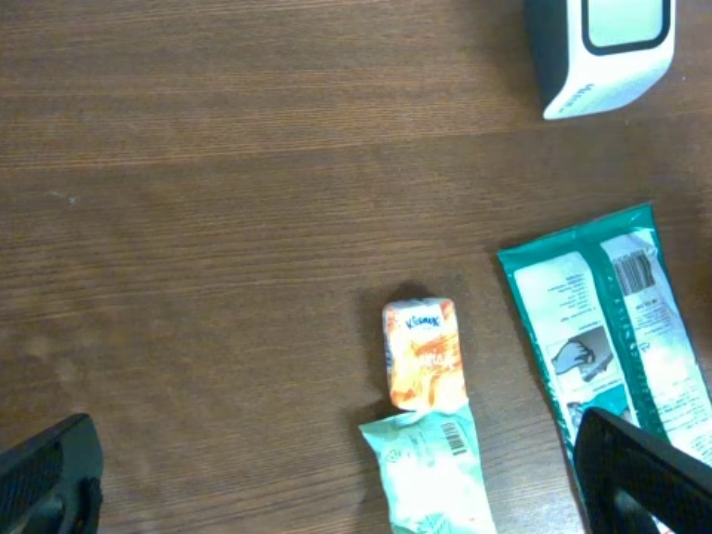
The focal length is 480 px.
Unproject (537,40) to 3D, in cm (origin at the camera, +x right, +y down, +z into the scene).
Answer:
(15.2, -18.9, 40.6)

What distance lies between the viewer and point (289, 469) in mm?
350

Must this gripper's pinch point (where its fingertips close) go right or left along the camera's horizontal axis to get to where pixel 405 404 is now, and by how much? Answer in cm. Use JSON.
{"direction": "right", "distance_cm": 3.9}

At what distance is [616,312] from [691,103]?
0.216 meters

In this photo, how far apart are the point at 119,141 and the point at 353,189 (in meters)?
0.180

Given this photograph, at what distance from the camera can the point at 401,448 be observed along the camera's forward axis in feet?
1.095

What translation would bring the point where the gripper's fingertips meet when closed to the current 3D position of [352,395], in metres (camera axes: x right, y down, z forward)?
(0.001, 0.063, 0.268)

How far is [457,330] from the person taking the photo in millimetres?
351

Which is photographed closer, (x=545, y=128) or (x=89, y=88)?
(x=89, y=88)

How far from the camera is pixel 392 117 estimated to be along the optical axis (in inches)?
15.43

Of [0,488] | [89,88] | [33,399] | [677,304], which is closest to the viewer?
[0,488]

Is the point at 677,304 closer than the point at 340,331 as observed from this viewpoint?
No

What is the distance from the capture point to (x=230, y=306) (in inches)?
13.98

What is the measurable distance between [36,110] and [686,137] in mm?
539

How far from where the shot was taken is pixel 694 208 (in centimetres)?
43.0

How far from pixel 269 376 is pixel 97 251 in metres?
0.155

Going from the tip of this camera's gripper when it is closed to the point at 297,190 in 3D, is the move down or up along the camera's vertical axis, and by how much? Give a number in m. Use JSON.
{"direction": "up", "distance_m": 0.093}

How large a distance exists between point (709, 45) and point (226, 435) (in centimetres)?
54.3

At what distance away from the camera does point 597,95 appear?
1.263 ft

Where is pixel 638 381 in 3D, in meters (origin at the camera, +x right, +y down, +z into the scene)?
(0.222, 0.091, 0.384)

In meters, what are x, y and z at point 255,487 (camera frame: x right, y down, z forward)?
(-0.073, 0.159, 0.344)

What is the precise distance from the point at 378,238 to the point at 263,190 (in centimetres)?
9.7

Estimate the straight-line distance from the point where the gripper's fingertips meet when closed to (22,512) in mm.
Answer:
53

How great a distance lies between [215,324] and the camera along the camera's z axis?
0.352 meters

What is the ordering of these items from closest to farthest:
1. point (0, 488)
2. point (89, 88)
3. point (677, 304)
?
1. point (0, 488)
2. point (89, 88)
3. point (677, 304)

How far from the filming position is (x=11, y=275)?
332mm
